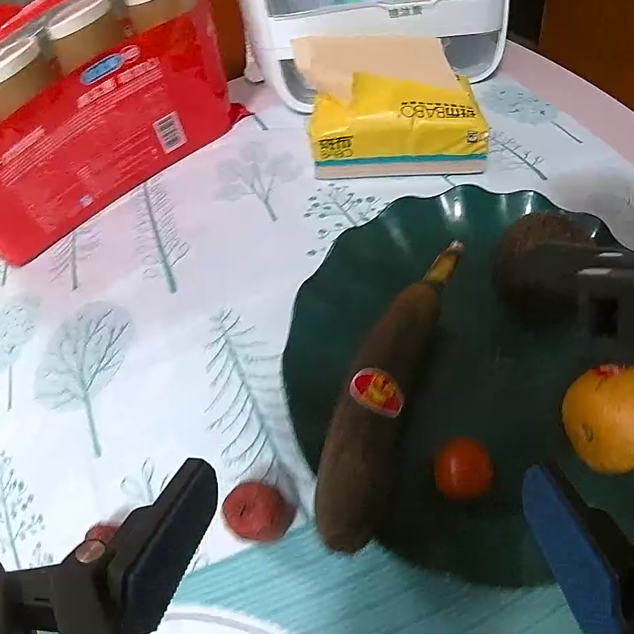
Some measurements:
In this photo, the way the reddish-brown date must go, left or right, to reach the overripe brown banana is right.
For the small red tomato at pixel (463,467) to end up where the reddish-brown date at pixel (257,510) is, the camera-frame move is 3.6 inches left, 0.8 inches down and 0.0 inches forward.
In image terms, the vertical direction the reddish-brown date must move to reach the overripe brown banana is up.
